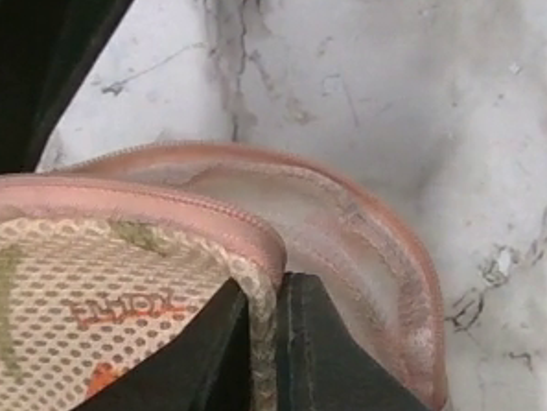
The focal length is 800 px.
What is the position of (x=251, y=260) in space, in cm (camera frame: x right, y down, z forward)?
(-0.4, 0.9, 13.8)

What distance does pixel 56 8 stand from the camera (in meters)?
0.15

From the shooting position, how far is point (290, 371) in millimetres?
97

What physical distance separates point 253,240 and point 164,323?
3.2cm

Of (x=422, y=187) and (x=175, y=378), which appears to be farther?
(x=422, y=187)

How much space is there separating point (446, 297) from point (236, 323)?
13.5 centimetres

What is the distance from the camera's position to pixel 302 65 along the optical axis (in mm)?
267

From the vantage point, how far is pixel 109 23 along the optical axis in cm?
15.2

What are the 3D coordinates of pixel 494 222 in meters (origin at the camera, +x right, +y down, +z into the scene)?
(0.066, 0.005, 0.237)

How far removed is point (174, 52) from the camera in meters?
0.29

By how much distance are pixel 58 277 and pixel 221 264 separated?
0.128 feet

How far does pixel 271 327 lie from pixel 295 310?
0.046 ft

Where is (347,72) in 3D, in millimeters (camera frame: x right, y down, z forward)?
(24, -44, 261)

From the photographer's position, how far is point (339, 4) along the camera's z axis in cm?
26.5

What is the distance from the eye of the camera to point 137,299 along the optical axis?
15.9 cm

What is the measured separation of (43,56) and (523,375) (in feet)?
0.52

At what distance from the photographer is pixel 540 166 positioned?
23.4 cm

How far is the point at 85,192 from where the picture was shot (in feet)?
0.50

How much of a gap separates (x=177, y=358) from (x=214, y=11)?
203 mm
